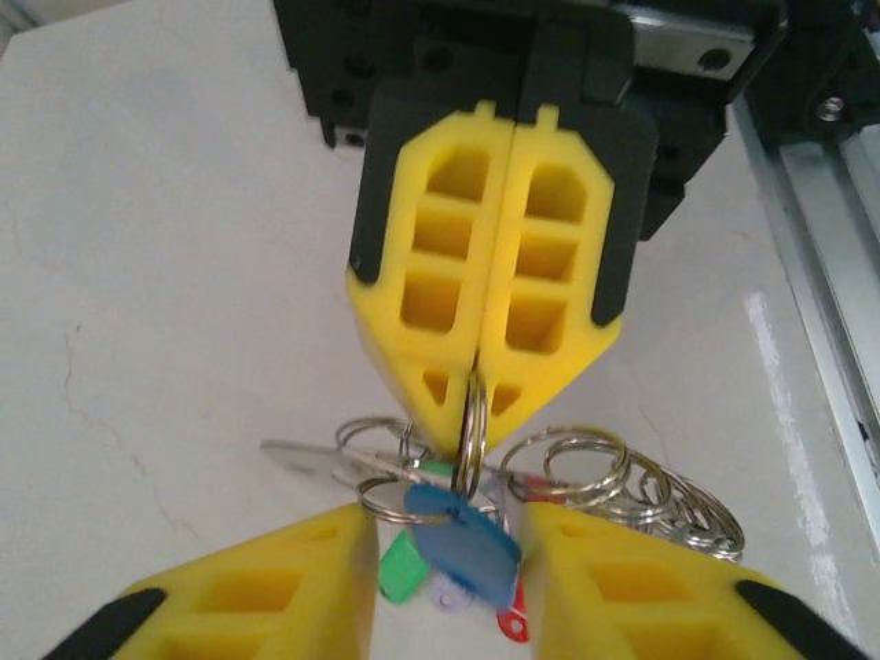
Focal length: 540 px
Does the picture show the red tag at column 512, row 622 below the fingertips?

Yes.

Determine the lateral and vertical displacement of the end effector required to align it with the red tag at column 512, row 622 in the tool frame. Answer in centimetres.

Right: 3.0 centimetres, then down: 15.6 centimetres.

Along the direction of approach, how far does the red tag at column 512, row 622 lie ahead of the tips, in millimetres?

95 millimetres.

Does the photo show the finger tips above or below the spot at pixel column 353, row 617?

Above.

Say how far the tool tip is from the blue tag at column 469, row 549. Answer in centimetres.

0.8 centimetres.

